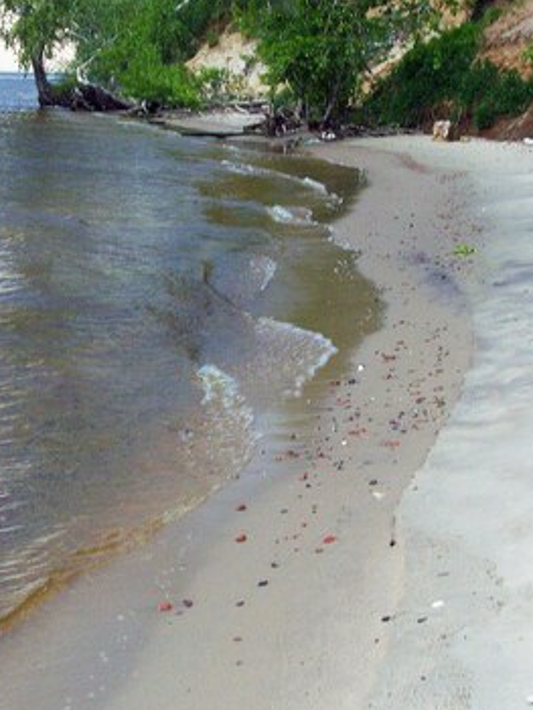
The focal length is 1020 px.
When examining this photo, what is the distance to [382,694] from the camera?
155 inches

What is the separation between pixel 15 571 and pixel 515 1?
1314 inches

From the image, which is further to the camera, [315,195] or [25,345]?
[315,195]

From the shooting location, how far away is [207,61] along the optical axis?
63.0 m

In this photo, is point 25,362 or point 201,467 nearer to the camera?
point 201,467

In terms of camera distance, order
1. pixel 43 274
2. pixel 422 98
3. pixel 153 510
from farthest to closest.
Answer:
pixel 422 98 → pixel 43 274 → pixel 153 510

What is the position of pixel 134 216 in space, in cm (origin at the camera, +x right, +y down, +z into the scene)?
(-241, -254, 1843)

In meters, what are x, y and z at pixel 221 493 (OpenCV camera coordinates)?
(-0.28, 0.86, 6.44)

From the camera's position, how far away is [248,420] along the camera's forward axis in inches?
306

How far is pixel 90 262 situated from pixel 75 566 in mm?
9044

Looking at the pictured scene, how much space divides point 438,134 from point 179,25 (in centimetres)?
2798

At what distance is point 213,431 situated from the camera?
757 centimetres

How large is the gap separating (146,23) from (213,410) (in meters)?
46.6

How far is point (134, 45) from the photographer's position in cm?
5099

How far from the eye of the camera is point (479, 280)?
11.2 m

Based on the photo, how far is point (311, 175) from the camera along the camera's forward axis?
24637 millimetres

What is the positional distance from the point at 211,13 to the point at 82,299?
187 ft

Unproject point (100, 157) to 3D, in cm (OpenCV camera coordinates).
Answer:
(-488, -580, 2946)

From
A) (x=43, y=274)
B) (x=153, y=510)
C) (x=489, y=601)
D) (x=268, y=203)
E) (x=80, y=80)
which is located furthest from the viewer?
(x=80, y=80)

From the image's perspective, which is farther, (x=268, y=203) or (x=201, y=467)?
(x=268, y=203)

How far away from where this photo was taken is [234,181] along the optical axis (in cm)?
2387

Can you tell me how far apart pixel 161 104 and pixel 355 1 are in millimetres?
19571

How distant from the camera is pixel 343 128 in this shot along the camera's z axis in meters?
35.1
